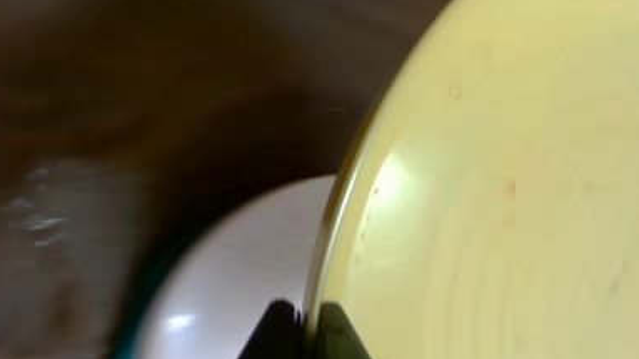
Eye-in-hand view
The distance of the surface at [34, 24] from the surface at [67, 227] is about 0.09 m.
The distance of the surface at [226, 346] from the surface at [614, 74] is about 0.24 m.
The distance of the surface at [326, 92] from the surface at [199, 313] is about 0.14 m.
The distance between the lens and the surface at [199, 313] is 0.29 m.
The depth of the surface at [34, 24] exceeds that of the surface at [614, 74] by 0.10 m.
Of the two, the surface at [67, 227] and the surface at [326, 92], the farther is the surface at [326, 92].
Looking through the camera, the surface at [579, 39] is about 0.12 m away.
